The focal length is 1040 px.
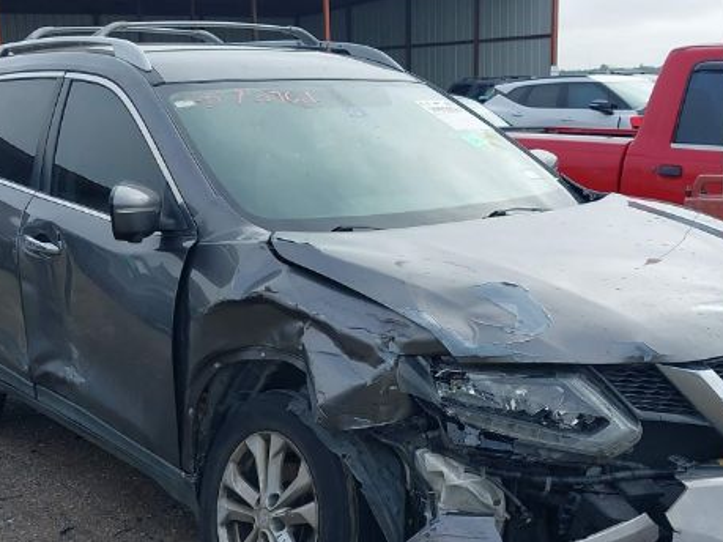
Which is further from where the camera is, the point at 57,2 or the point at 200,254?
the point at 57,2

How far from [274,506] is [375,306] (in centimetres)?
72

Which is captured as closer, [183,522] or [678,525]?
[678,525]

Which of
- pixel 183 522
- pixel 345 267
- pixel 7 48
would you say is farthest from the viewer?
pixel 7 48

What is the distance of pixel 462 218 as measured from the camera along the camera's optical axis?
12.0 feet

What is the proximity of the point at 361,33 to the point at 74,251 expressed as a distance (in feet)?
103

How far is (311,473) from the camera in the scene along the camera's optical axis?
2.88 metres

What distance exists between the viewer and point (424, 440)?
261 centimetres

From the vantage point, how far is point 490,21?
27797mm

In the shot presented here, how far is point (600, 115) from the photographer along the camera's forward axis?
49.4 ft

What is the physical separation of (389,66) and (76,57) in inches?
53.5

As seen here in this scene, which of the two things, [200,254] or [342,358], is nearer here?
[342,358]

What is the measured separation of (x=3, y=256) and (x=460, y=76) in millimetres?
26039

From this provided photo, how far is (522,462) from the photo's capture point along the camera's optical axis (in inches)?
98.8

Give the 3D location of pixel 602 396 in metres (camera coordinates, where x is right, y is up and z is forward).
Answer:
(0.59, -0.31, 2.56)

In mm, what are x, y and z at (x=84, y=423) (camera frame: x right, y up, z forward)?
(-1072, -588, 3982)

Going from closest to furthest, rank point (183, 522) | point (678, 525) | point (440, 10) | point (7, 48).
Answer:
point (678, 525) → point (183, 522) → point (7, 48) → point (440, 10)

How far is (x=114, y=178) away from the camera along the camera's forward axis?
12.5ft

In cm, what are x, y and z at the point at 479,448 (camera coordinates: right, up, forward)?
(29, -43, 253)

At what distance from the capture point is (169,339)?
340 cm

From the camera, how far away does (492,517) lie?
2.47 metres

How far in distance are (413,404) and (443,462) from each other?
17 cm

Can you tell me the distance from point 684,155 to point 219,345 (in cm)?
417
